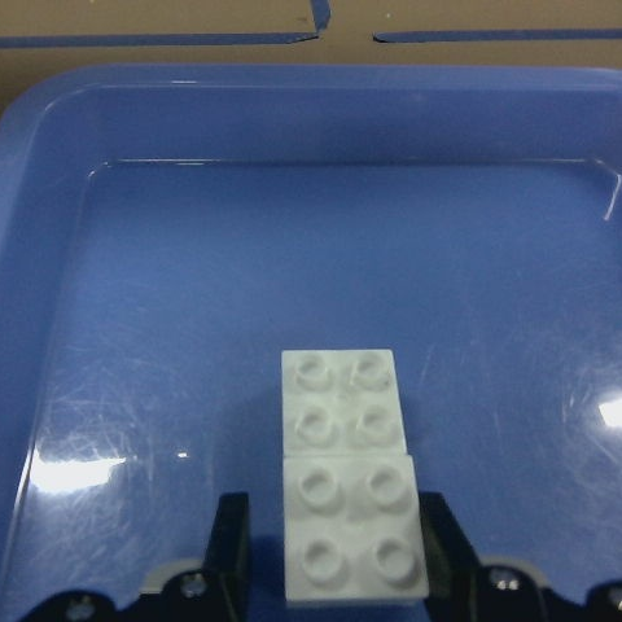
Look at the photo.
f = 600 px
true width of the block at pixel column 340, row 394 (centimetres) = 3.1
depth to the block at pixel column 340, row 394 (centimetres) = 16.5
